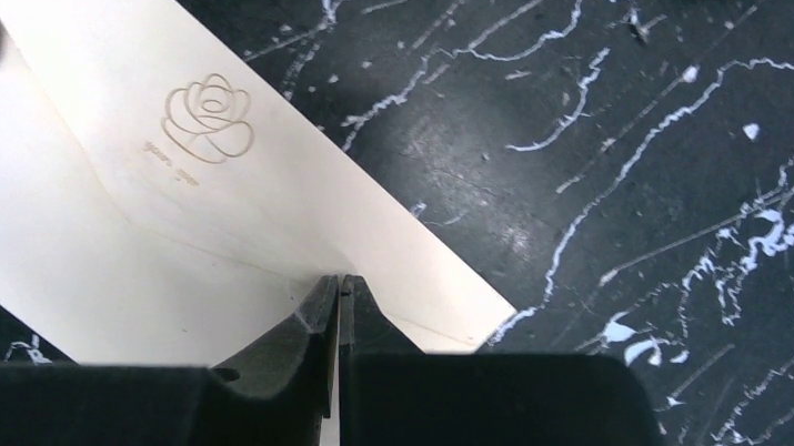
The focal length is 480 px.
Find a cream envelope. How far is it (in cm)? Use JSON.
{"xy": [119, 184], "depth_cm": 14.5}
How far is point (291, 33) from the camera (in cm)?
13.9
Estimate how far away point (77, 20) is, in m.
0.136
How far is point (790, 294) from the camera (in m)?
0.156
